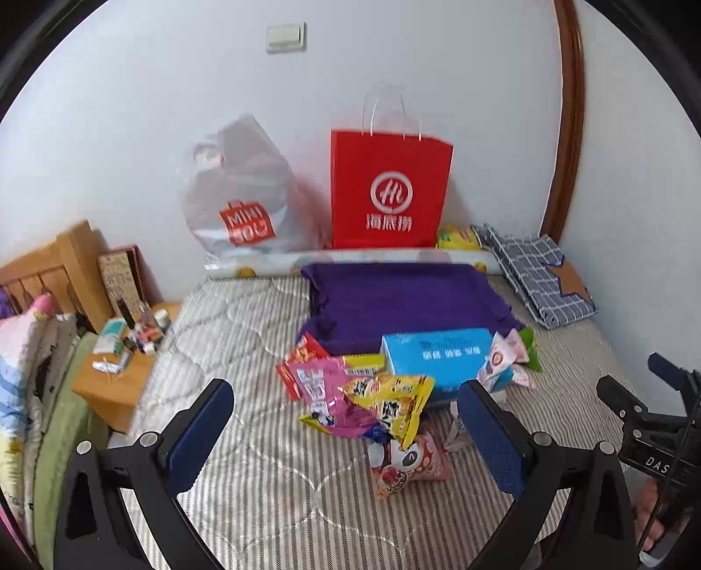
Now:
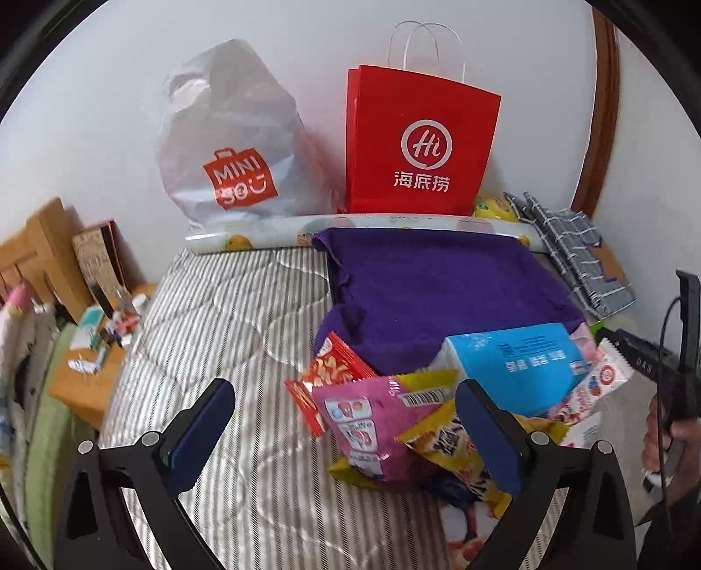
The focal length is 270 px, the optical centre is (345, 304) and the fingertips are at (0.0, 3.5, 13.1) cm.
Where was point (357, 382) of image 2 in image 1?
[320, 361]
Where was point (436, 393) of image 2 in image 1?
[368, 369]
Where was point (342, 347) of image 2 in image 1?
[312, 342]
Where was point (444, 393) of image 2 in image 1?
[374, 370]
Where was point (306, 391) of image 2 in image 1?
[288, 368]
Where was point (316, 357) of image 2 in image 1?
[296, 347]
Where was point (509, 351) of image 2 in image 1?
[428, 346]
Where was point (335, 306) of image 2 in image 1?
[312, 317]
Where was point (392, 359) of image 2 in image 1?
[347, 350]
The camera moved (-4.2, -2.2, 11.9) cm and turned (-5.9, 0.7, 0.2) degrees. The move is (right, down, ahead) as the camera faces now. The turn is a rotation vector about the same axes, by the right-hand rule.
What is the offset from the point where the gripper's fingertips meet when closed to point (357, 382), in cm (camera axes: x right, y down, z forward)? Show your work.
Same point in image 1: (320, 361)
Lens distortion: small
Corrected for the turn = (320, 361) rotated by (5.9, -0.7, -0.2) degrees = (317, 333)
Parallax in y = 333 - 382 = -49 px
Pixels from centre = 333 - 304 = 29 px
Depth = (focal length * move down - pixels from centre * move ahead) / parallax = (270 * (-2.2) - 29 * 11.9) / (-49) = (-594 - 345.1) / (-49) = -939.1 / (-49) = 19.2 cm
Right of the camera ~ 0.9 cm
Down from the camera ~ 5.7 cm
Offset = (right, down, depth) - fingertips = (0.9, 5.7, 19.2) - (0.0, 3.5, 13.1) = (0.9, 2.2, 6.1) cm
Would closing now pinch that exact spot? no
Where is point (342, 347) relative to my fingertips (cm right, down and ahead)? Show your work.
Same point in image 1: (312, 342)
Lens distortion: small
Corrected for the turn = (312, 342) rotated by (5.9, -0.7, -0.2) degrees = (309, 314)
Parallax in x = 309 - 342 = -33 px
Pixels from centre = 309 - 345 = -36 px
Depth = (focal length * move right - pixels from centre * move ahead) / parallax = (270 * (-4.2) - (-36) * 11.9) / (-33) = (-1134 - (-428.4)) / (-33) = -705.6 / (-33) = 21.4 cm
Right of the camera = (x - centre x) * depth / focal length = (342 - 345) * 21.4 / 270 = -0.2 cm
Down from the camera = (y - centre y) * depth / focal length = (347 - 304) * 21.4 / 270 = 3.4 cm
Offset = (right, down, depth) - fingertips = (-0.2, 3.4, 21.4) - (0.0, 3.5, 13.1) = (-0.2, -0.1, 8.3) cm
Would closing now pinch that exact spot? no
